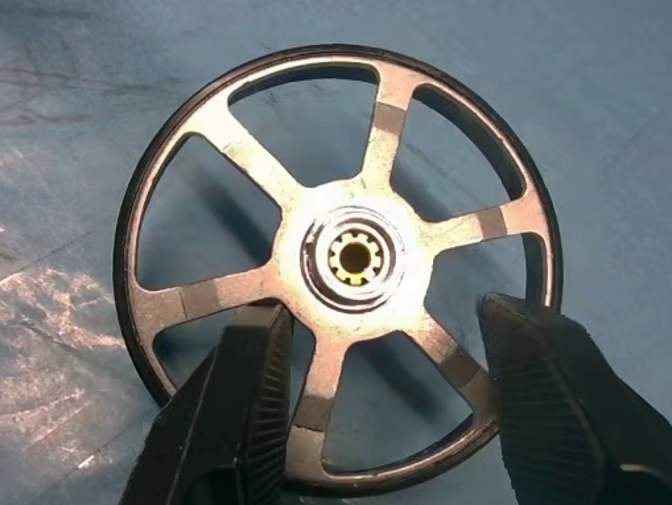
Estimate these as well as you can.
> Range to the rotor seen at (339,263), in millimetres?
Roughly 94 millimetres from the viewpoint.
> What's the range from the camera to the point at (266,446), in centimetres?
Its depth is about 6.8 centimetres.
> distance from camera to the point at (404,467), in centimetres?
Roughly 9.2 centimetres.
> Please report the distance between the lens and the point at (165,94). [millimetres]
Roughly 128 millimetres from the viewpoint.
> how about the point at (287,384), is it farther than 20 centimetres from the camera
no
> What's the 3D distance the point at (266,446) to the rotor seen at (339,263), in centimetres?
I get 3.6 centimetres.
